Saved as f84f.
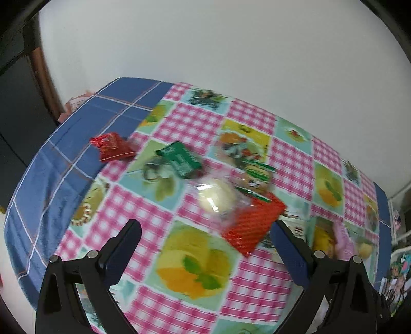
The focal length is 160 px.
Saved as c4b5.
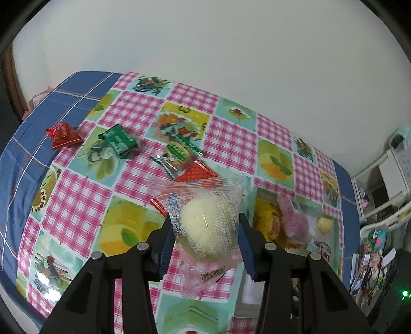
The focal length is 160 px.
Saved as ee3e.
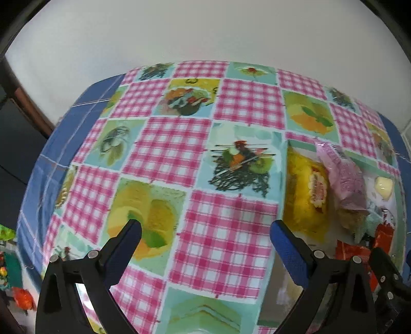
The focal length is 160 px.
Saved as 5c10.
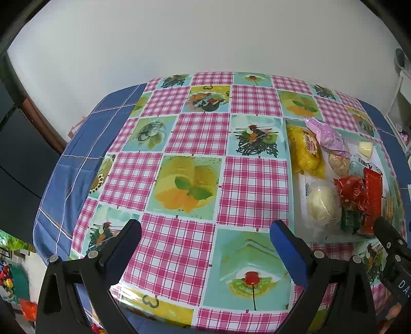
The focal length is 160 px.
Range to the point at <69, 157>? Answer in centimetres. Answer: about 38.6 cm
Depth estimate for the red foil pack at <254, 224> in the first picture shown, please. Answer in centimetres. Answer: about 24.0 cm
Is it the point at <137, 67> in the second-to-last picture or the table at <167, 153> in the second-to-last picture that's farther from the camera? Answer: the point at <137, 67> in the second-to-last picture
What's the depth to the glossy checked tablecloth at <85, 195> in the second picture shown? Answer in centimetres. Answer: about 21.5 cm
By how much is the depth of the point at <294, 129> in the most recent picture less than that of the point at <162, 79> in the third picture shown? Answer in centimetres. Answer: 7.3 cm
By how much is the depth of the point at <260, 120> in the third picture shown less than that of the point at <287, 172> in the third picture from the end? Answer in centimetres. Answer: 11.6 cm
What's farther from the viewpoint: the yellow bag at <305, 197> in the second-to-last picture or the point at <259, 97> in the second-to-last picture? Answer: the point at <259, 97> in the second-to-last picture
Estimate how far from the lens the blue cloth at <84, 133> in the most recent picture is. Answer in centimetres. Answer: about 43.9 cm
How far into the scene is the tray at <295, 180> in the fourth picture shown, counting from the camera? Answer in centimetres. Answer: about 23.7 cm
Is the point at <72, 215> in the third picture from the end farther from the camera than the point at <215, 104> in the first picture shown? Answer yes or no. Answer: no
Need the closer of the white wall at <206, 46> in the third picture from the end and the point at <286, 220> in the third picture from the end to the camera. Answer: the point at <286, 220> in the third picture from the end
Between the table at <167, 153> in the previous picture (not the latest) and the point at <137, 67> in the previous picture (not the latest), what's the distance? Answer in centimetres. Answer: about 35.2 cm
